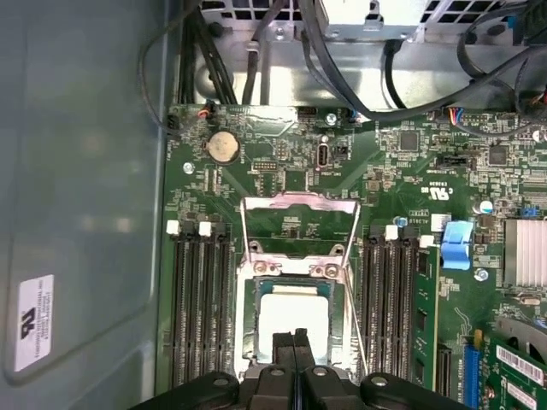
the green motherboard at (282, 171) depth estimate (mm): 226
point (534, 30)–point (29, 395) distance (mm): 271
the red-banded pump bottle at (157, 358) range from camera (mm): not in frame
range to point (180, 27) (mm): 242
